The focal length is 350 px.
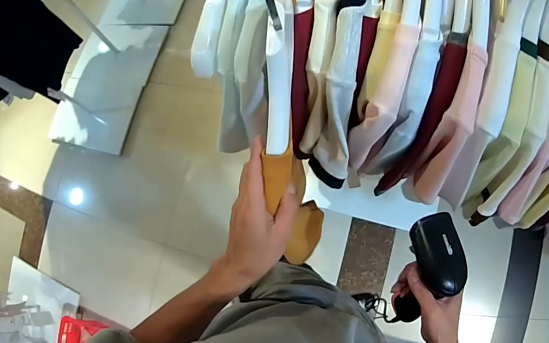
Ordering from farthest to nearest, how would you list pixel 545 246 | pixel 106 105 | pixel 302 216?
1. pixel 106 105
2. pixel 545 246
3. pixel 302 216

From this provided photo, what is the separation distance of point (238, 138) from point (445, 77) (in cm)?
31.1

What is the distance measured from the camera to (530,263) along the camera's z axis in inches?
55.74

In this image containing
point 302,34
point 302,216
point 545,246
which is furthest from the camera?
point 545,246

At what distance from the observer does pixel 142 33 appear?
204.0 cm

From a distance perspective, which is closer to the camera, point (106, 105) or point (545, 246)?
point (545, 246)

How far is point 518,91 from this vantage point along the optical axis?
322mm

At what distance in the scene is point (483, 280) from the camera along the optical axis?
1647 mm

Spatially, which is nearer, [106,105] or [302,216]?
[302,216]

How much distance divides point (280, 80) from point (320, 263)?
129.2 centimetres

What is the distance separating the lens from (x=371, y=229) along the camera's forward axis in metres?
1.54

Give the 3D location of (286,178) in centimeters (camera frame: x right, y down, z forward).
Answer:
(1.3, 0.8, 37.6)

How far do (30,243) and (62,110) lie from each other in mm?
902

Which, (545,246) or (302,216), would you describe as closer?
(302,216)

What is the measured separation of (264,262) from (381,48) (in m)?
0.28

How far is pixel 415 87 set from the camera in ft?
1.18

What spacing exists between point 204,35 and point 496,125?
366mm

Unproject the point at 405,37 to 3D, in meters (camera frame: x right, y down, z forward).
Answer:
(0.147, -0.146, 0.344)

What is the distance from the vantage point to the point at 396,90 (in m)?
0.36

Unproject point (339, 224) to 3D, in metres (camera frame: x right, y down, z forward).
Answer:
(0.293, 0.242, 1.534)

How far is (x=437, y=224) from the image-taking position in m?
0.38

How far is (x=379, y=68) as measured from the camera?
0.38 m

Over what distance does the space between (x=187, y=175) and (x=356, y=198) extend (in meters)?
0.88
